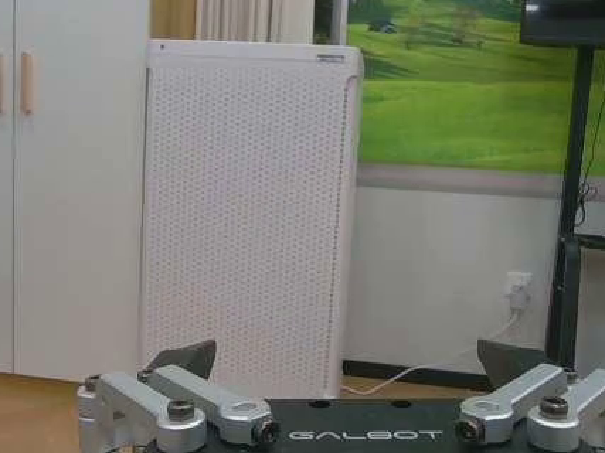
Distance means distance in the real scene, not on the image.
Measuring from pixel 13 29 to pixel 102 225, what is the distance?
0.598 meters

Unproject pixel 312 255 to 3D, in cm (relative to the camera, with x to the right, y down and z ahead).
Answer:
(2.7, 7.6, 145.1)

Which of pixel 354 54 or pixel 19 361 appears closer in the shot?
pixel 354 54

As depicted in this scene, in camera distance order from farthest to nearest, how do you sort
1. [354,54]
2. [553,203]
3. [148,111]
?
1. [553,203]
2. [148,111]
3. [354,54]

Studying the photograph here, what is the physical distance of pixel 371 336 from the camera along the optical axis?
2.008m

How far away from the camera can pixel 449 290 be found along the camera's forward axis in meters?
1.939

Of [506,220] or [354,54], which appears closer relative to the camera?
[354,54]

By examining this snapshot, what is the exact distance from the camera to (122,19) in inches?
59.28

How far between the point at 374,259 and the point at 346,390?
17.95 inches

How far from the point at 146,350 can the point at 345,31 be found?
3.958ft

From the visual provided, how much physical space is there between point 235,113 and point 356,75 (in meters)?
0.322

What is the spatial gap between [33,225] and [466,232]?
4.485 feet

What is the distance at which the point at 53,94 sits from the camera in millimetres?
1563

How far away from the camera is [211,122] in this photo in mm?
1455

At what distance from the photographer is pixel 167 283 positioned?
1.523 meters

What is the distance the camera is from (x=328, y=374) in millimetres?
1484

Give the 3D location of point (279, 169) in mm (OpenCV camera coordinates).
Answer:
(-57, -147, 1439)

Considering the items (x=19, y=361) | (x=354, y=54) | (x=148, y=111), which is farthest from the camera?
(x=19, y=361)

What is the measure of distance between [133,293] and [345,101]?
0.793m

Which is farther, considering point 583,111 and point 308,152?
point 583,111

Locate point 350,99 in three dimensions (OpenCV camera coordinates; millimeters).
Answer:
(122, -318, 1401)

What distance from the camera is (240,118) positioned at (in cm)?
144.2

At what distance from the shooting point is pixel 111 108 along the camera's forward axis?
1539 mm
